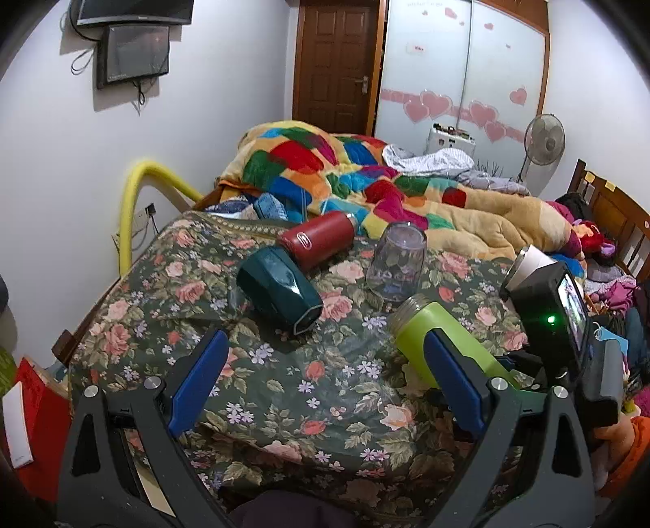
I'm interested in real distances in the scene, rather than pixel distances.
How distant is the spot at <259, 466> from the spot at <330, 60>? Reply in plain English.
The Euclidean distance from the spot at <330, 60> to the spot at <259, 466> measures 9.5 ft.
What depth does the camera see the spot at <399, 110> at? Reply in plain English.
In this image, the depth of the spot at <399, 110> is roughly 5.6 ft.
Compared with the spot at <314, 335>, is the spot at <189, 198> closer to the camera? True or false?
false
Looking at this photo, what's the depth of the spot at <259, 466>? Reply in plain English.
The spot at <259, 466> lies at roughly 0.7 ft from the camera.
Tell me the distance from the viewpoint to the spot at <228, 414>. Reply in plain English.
The distance from the camera to the spot at <228, 414> comes out to 0.6 ft.
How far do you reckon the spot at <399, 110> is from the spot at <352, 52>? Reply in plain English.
In the real scene, the spot at <399, 110> and the spot at <352, 52> are separated by 3.1 ft, point to point.
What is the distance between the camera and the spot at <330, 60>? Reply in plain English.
The estimated depth of the spot at <330, 60> from the camera is 6.4 ft.
